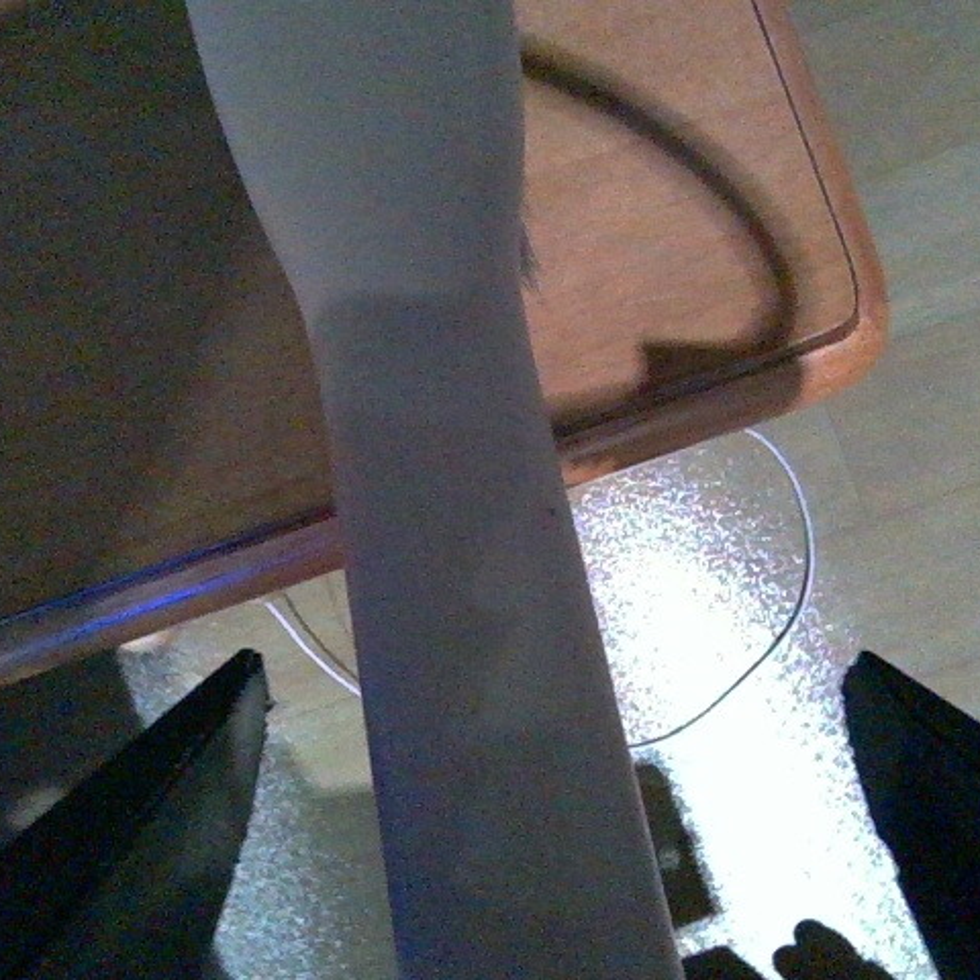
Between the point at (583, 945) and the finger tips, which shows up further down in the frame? the point at (583, 945)
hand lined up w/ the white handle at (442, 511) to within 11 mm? no
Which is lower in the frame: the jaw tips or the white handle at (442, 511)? the jaw tips
